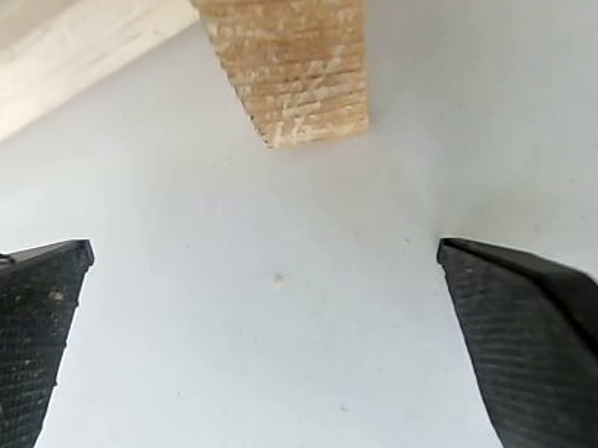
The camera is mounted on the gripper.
Prompt: Check whether the distance from the camera to the spot at pixel x=204, y=328 is below 300 millimetres. Reply YES or NO.
Response: YES

Prompt: If I drew a straight line from the spot at pixel x=294, y=63 to the spot at pixel x=470, y=325, how long would it be? Roughly is fine.
Response: ~59 millimetres

Prompt: Measure the straight-line distance from the spot at pixel x=213, y=251 to the spot at pixel x=204, y=328. Roughly is fine.
Response: ~20 millimetres

Prompt: What is the depth value of the spot at pixel x=268, y=328? Roughly is fine.
Response: ~110 millimetres

Prompt: Quick one: depth of the spot at pixel x=294, y=63? Roughly is fine.
Response: ~82 millimetres

Prompt: How far into the scene is the spot at pixel x=470, y=325, counting from the camera? Roughly is fine.
Response: ~89 millimetres

Prompt: 40 millimetres: is the spot at pixel x=398, y=391 farther than that from the camera? Reply YES or NO.
Response: YES

Prompt: Estimate how far from the lens the spot at pixel x=387, y=344 is. Roughly is fine.
Response: ~104 millimetres

